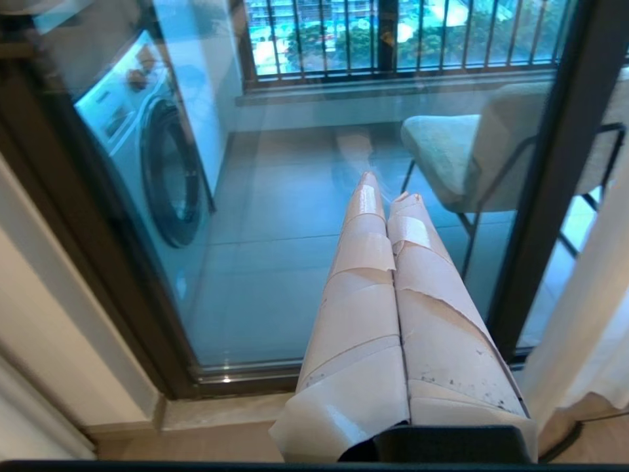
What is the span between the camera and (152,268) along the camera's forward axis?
103.6 cm

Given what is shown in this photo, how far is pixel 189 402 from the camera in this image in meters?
1.383

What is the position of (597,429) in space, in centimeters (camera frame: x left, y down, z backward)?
(-82.0, 55.9, -113.6)

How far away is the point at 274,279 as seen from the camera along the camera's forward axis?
1.074m

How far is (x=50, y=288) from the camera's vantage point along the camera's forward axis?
917mm

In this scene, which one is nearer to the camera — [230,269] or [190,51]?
[190,51]

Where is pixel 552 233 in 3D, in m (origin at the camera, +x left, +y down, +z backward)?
(-0.526, -0.004, -0.892)

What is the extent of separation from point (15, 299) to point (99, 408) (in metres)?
0.500

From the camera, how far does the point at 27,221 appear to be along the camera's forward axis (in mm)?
862

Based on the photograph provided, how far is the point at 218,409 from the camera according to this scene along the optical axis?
134.7 cm

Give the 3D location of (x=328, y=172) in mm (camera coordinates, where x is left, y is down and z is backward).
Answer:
(-31, -125, -845)

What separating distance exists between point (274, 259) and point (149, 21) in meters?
0.547

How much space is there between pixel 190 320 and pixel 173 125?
1.970 ft

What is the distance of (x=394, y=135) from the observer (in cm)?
78.0

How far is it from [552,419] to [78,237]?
1.328 metres

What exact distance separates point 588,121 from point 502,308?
55.5 centimetres

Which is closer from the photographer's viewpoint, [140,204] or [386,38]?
[386,38]

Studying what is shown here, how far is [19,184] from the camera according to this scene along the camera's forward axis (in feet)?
2.673

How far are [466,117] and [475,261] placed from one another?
0.400 metres

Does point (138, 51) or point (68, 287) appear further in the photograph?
point (68, 287)

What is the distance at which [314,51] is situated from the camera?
2.245 ft
